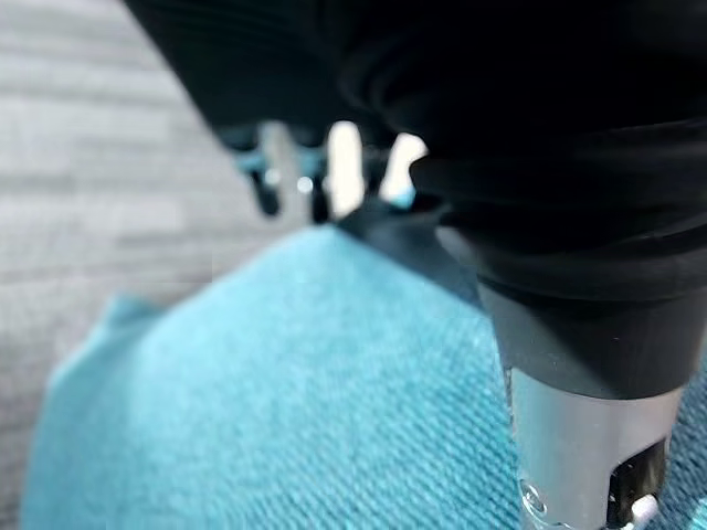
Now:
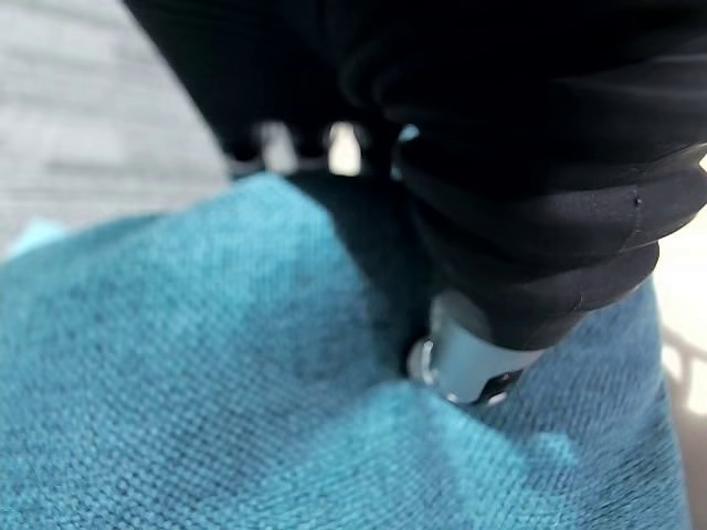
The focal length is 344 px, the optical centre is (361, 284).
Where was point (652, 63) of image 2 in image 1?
on the gripper
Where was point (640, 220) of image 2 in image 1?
moved
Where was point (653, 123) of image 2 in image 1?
on the gripper
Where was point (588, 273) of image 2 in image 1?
moved
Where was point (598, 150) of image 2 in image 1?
on the gripper
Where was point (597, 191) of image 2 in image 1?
moved
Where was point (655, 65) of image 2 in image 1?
on the gripper
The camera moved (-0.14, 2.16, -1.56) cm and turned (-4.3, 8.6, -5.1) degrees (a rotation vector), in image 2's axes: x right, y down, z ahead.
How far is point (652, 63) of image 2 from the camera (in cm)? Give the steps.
In image 1: it moves with the camera, so can't triangulate
Depth ≈ 4.8 cm
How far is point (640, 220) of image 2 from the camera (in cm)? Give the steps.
In image 1: it moved, so can't triangulate
Depth ≈ 6.1 cm
